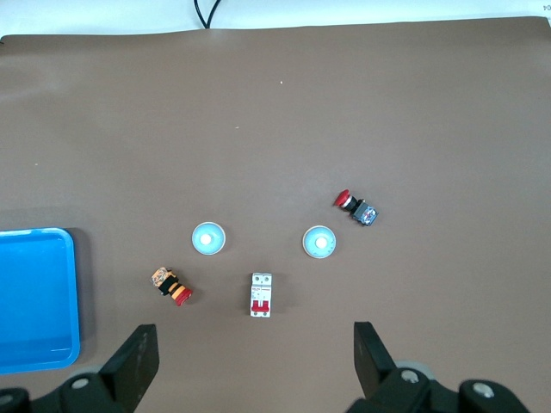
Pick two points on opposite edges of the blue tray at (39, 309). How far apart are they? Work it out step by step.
True span: about 25.8 cm
Edges: (40, 229), (40, 369)
Apparent span = 369 - 229 = 140 px
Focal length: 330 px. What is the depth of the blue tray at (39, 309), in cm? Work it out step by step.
Distance from the camera = focal length * true span / apparent span = 330 * 25.8 / 140 = 60.8 cm
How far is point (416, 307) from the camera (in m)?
0.656
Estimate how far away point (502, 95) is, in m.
0.674
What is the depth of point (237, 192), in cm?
65.9
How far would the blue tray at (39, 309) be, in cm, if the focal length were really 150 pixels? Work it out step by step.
Distance from the camera = focal length * true span / apparent span = 150 * 25.8 / 140 = 27.6 cm
